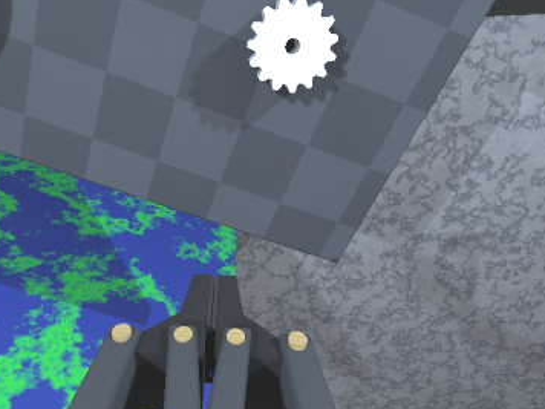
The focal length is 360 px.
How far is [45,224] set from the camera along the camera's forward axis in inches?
21.88

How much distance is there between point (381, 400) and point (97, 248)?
1653 mm

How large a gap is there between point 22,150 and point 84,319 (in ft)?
0.981

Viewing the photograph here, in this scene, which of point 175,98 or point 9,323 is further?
point 9,323

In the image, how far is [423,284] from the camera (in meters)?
1.469

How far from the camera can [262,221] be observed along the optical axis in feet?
0.855

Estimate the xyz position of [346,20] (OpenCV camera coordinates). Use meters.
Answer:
(0.041, -0.105, 0.207)

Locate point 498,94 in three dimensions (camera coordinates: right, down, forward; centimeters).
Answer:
(66.2, -33.3, 116.0)

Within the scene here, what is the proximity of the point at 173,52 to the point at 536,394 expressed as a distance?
2209mm

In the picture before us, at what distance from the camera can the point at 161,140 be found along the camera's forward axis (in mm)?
227

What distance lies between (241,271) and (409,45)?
4.043 ft

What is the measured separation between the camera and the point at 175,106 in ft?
0.715

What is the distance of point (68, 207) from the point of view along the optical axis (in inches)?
24.37

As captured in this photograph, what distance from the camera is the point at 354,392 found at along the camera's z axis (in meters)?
1.729

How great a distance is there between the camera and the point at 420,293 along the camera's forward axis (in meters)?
1.489

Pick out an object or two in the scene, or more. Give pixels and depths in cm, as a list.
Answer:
- gear (308, 43): 19.0 cm
